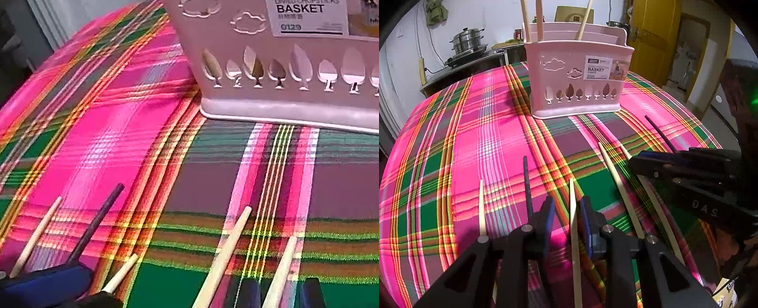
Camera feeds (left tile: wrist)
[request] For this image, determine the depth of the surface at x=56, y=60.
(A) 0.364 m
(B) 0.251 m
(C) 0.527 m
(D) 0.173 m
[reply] (C)
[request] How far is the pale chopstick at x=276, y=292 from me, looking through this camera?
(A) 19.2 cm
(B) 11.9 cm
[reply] (B)
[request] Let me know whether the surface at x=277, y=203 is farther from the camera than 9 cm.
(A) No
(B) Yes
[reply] (B)
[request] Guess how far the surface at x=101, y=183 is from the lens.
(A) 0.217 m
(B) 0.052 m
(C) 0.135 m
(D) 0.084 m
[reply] (A)
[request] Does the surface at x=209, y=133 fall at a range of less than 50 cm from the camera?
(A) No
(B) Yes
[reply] (B)
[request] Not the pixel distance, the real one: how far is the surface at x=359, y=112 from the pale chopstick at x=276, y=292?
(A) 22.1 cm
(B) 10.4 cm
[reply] (B)
